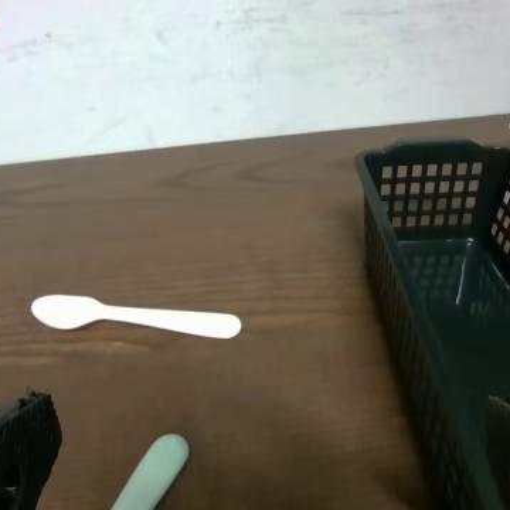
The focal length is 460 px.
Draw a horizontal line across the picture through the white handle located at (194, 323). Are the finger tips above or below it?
below
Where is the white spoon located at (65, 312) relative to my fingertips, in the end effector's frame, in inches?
6 in to the left; 5 in down; 9 in forward
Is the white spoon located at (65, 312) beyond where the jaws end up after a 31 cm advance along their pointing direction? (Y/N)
N
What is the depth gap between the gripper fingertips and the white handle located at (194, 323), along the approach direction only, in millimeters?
210 mm
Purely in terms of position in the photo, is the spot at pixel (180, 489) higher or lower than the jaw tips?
lower
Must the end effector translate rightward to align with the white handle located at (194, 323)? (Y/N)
N
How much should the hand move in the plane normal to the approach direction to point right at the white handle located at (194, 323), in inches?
2 in to the left; 5 in down
